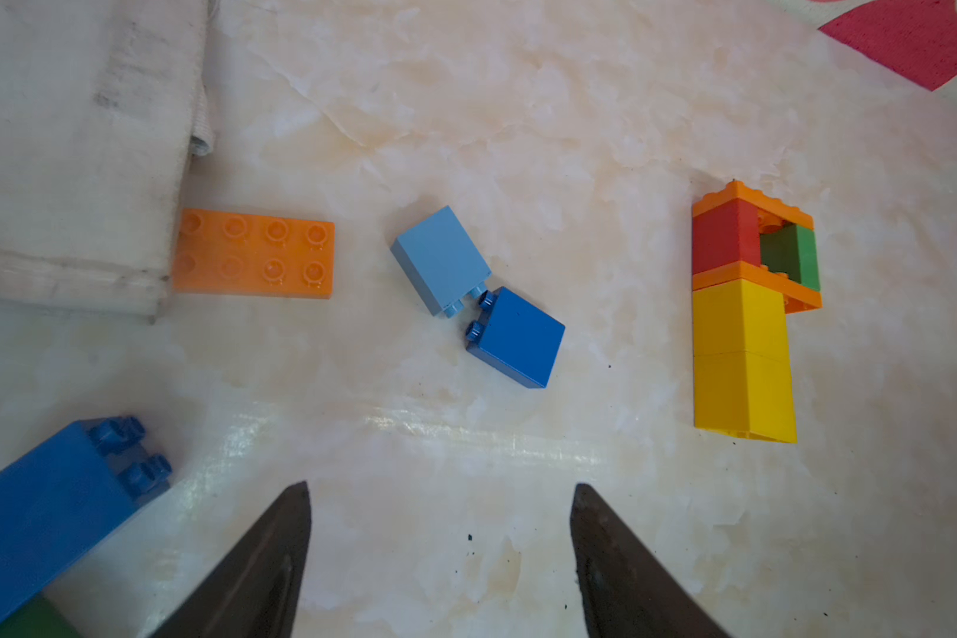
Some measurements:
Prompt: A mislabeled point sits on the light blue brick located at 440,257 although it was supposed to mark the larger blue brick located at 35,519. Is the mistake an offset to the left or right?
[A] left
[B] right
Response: [B]

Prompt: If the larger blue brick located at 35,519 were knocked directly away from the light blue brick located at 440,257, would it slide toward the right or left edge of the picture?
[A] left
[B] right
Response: [A]

